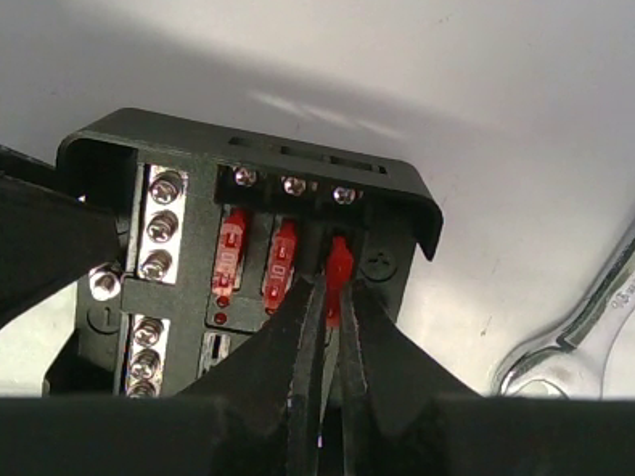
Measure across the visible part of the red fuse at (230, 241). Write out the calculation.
Actual size: about 2.2 cm
Opposite edges: (222, 297), (236, 210)
Size in pixels = sqrt((236 - 222)^2 + (297 - 210)^2) = 88 px
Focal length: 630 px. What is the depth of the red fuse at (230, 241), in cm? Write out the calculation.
Distance from the camera = focal length * actual size / size in pixels = 630 * 2.2 / 88 = 15.8 cm
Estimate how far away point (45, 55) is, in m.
0.161
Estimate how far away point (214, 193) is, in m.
0.147
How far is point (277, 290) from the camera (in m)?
0.154
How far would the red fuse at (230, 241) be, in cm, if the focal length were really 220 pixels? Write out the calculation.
Distance from the camera = focal length * actual size / size in pixels = 220 * 2.2 / 88 = 5.5 cm
